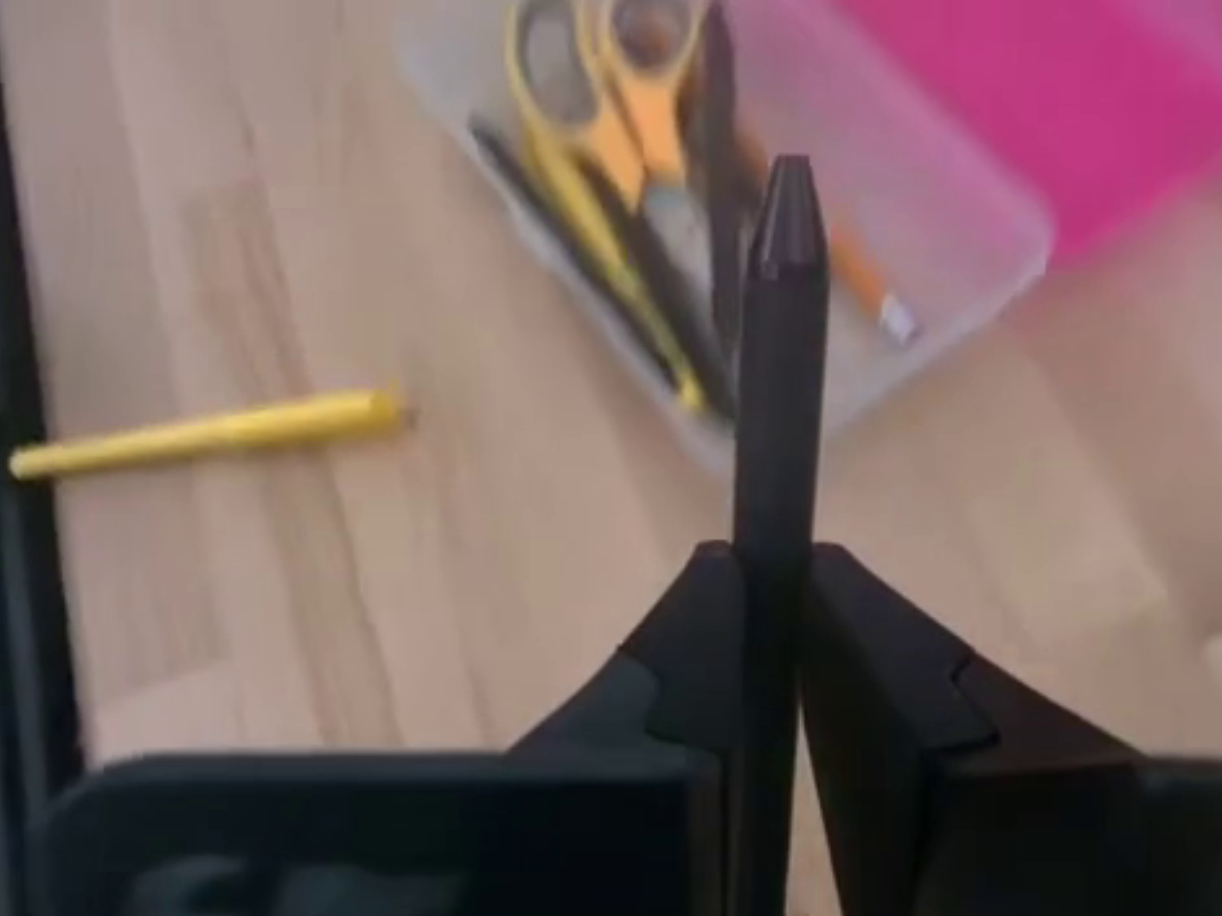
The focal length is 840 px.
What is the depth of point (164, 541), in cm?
28.0
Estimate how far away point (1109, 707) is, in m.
0.243
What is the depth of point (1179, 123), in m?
0.306
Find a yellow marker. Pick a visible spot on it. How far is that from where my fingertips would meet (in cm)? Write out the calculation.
Where the fingertips would meet: pixel (764, 608), depth ≈ 10.9 cm
Yellow marker: pixel (348, 413), depth ≈ 27.3 cm
Ahead = object depth - fingertip depth = 27.3 - 10.9 = 16.4 cm
Right of the fingertips ≈ -11.9 cm
Down from the fingertips ≈ -3.5 cm
Total distance = √(ahead² + right² + down²) = √(16.4² + (-11.9)² + (-3.5)²) = 20.6 cm
